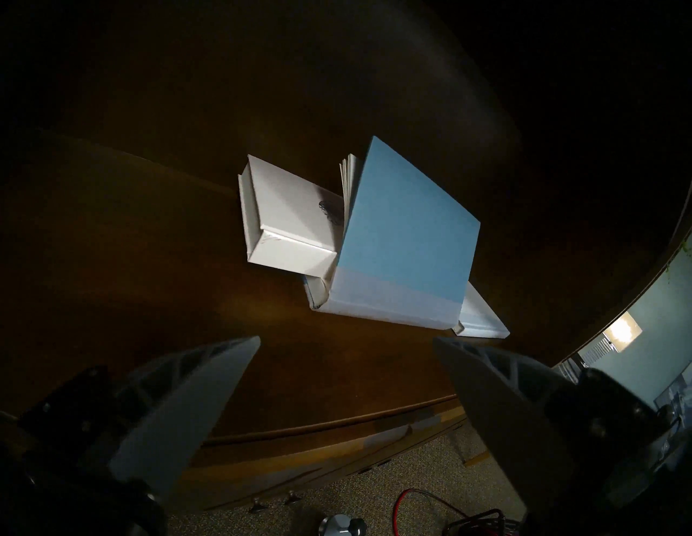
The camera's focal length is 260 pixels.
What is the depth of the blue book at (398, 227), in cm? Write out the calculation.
Real span: about 17.4 cm
Edges: (377, 319), (413, 165)
Span in pixels = sqrt((413 - 377)^2 + (319 - 165)^2) = 158 px
Distance = focal length * real span / span in pixels = 260 * 17.4 / 158 = 28.6 cm
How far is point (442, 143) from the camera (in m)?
0.377
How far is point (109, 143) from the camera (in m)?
0.229
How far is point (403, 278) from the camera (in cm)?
29.0
